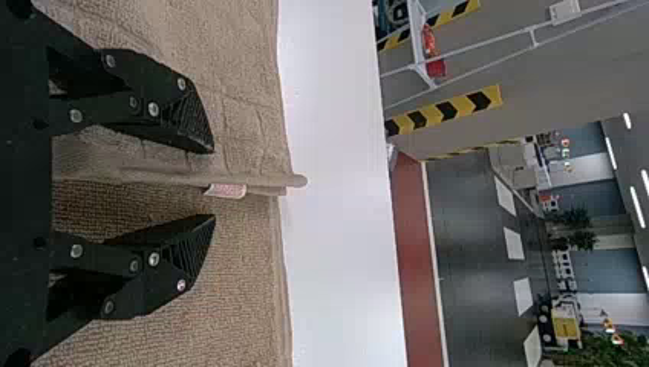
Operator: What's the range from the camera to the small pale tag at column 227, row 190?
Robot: approximately 21.8 cm
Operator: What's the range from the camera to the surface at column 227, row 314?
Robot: approximately 21.5 cm
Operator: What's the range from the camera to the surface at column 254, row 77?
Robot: approximately 26.8 cm
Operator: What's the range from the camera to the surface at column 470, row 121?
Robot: approximately 212.7 cm
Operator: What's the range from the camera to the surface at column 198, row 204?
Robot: approximately 21.0 cm
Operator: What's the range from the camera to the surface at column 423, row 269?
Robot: approximately 259.5 cm
